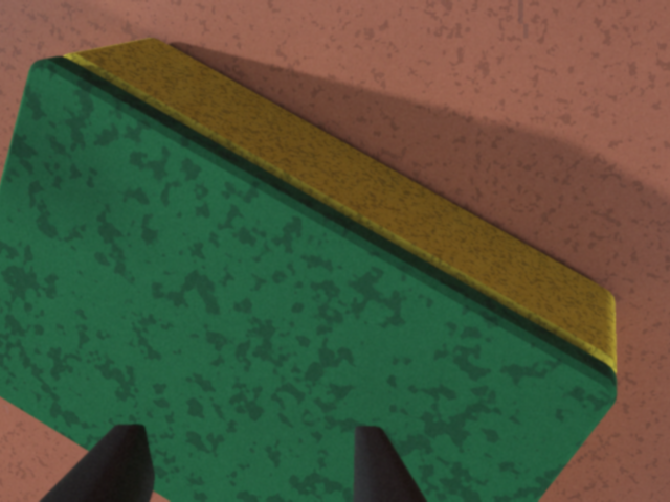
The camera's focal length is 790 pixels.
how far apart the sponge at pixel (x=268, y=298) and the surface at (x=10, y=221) From the sponge at pixel (x=268, y=298) to the surface at (x=10, y=221) it is 46 millimeters.
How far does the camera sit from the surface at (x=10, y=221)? Along the camera's viewing axis, the surface at (x=10, y=221) is 131 millimeters out.
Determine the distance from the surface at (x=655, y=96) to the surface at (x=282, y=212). The surface at (x=655, y=96) and the surface at (x=282, y=212) are 63 millimeters apart.
